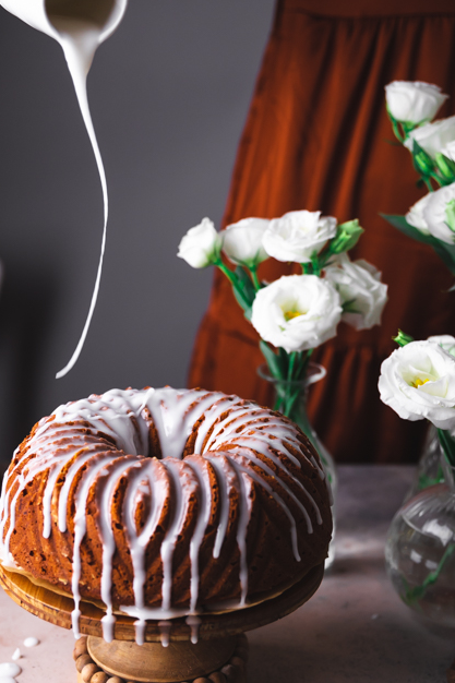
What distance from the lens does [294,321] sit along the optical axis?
1.01 metres

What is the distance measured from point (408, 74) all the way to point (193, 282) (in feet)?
2.98

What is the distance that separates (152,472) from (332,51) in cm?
102

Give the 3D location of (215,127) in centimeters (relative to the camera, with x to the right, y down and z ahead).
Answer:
(-3, -53, 222)

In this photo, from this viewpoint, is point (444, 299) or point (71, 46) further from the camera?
point (444, 299)

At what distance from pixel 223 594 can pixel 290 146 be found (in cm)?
101

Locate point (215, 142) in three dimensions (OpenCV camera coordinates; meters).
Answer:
(-0.03, -0.49, 2.23)

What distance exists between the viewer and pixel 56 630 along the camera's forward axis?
1.06 metres

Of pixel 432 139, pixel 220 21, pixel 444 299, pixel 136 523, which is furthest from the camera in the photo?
pixel 220 21

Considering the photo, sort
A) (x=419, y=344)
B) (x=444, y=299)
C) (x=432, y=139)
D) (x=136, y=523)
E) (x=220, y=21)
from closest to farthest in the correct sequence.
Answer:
(x=136, y=523)
(x=419, y=344)
(x=432, y=139)
(x=444, y=299)
(x=220, y=21)

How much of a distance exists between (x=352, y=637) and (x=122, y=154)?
1.50m

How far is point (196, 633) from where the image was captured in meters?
0.80

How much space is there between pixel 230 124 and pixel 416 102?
113 cm

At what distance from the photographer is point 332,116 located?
1.60m

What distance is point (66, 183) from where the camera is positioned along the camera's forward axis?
2.26 m

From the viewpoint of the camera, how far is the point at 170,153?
88.0 inches

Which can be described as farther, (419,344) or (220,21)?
(220,21)

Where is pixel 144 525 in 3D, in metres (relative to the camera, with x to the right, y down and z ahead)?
(-0.08, 0.17, 0.80)

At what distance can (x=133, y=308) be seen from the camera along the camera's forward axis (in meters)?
2.33

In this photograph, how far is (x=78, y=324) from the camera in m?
2.34

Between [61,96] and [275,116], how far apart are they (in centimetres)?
76

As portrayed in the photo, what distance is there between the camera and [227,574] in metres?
0.81
